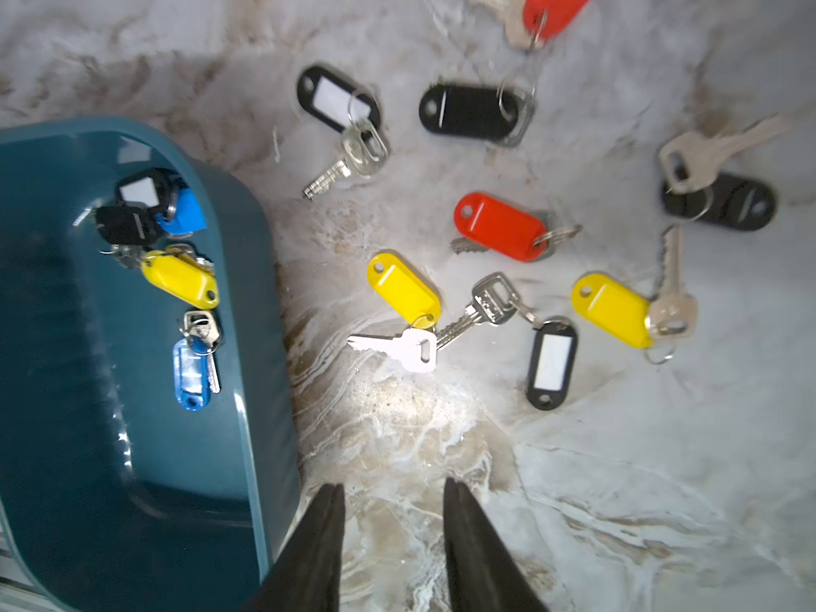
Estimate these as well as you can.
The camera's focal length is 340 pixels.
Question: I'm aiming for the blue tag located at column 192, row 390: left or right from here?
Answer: left

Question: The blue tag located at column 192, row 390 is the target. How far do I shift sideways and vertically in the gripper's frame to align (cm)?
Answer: left by 13.6 cm, down by 6.2 cm

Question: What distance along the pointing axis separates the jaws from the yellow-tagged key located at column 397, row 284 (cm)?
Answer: 11.5 cm

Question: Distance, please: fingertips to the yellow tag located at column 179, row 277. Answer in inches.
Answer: 7.3 in

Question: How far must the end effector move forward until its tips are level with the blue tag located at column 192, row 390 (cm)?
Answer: 11.7 cm

